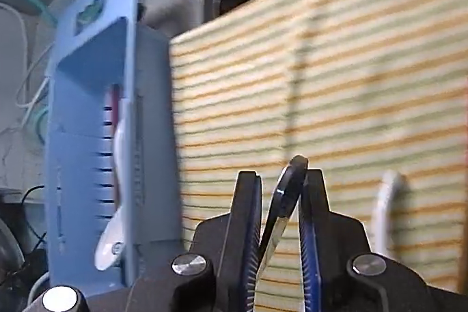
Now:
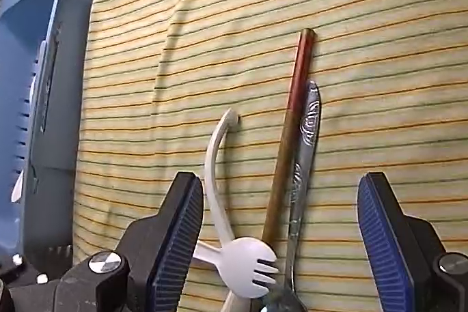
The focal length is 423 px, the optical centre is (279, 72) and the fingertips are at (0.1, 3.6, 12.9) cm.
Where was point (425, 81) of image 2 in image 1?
out of view
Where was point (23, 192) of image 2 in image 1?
[124, 264]
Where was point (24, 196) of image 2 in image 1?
[126, 269]
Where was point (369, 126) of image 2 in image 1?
out of view
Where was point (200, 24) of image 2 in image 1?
[329, 67]
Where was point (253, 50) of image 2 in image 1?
[407, 96]
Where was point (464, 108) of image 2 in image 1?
out of view
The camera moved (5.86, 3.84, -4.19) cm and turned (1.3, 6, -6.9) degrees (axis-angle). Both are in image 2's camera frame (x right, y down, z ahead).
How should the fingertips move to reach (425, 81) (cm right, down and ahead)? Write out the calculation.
In image 1: out of view, so can't triangulate
Depth ≈ 19.4 cm
Right of the camera ≈ 7.0 cm
Down from the camera ≈ 0.4 cm
From the fingertips = (right, down, depth) − fingertips = (7.0, 0.4, 19.4) − (0.1, 3.6, 12.9) = (6.9, -3.2, 6.5) cm
Between the fingers? no
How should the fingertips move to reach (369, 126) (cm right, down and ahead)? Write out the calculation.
In image 1: out of view, so can't triangulate
Depth ≈ 20.4 cm
Right of the camera = (x − centre x) × depth / focal length = (369 − 279) × 20.4 / 423 = 4.3 cm
Down from the camera = (y − centre y) × depth / focal length = (126 − 72) × 20.4 / 423 = 2.6 cm
From the fingertips = (right, down, depth) − fingertips = (4.3, 2.6, 20.4) − (0.1, 3.6, 12.9) = (4.2, -1.0, 7.5) cm
Between the fingers? no
